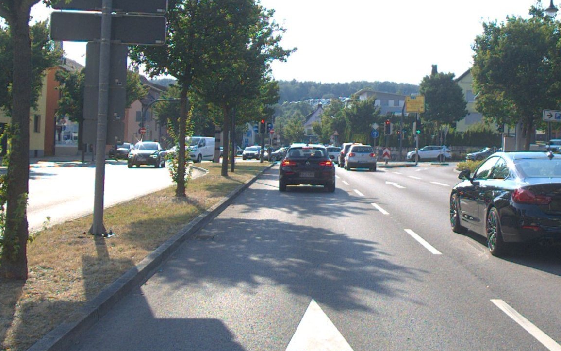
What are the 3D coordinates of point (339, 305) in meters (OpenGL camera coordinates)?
(0.56, -1.16, -7.39)

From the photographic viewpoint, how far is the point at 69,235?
442 inches

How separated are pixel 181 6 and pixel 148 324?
13804 mm

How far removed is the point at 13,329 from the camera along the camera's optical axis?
5.86m

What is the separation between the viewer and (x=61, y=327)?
6.00m

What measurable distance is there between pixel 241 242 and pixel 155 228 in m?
1.45

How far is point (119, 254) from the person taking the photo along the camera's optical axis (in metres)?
9.83

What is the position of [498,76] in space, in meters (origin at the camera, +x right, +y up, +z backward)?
(10.15, 4.37, -35.75)

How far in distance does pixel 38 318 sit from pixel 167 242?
4.56 meters

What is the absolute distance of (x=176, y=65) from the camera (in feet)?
59.7

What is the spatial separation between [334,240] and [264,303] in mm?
5007

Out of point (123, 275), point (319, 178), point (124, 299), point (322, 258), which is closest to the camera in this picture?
point (124, 299)

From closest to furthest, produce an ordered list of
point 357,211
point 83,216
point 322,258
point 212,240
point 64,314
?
point 64,314 → point 322,258 → point 212,240 → point 83,216 → point 357,211

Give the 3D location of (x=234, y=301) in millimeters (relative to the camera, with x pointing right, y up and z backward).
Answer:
(-430, -1121, -7429)

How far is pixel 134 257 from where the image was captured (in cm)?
957

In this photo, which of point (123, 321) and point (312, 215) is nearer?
point (123, 321)

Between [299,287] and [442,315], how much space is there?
1.82 metres

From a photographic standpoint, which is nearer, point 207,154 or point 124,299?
point 124,299

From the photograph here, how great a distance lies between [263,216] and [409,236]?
4.25 metres

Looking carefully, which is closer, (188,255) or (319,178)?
(188,255)

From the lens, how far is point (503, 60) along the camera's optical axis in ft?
116

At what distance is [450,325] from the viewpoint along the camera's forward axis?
649 cm

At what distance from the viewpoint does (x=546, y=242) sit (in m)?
9.48
